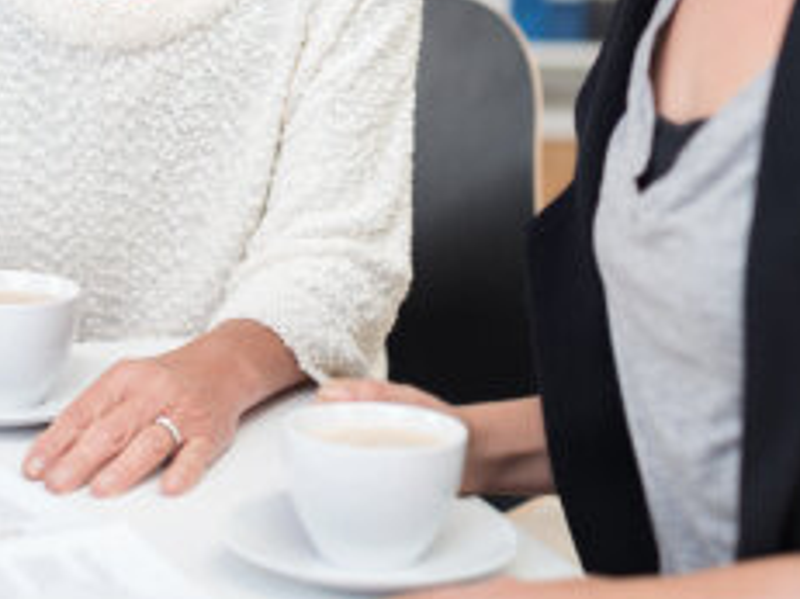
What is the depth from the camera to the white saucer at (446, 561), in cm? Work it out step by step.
Opposite edges: (224, 540), (519, 552)
Actual span parallel to the image plane ≈ 13.6 cm
Span in pixels = √((519 - 224)² + (552 - 540)²) = 295 px
Focal length ≈ 2040 px
Depth = focal length · actual span / span in pixels = 2040 · 13.6 / 295 = 94.0 cm
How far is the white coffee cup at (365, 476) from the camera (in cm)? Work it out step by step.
Opposite edges: (287, 486), (461, 486)
Actual span parallel to the image plane ≈ 7.7 cm
Span in pixels = 461 - 287 = 174 px
Depth = focal length · actual span / span in pixels = 2040 · 7.7 / 174 = 90.3 cm
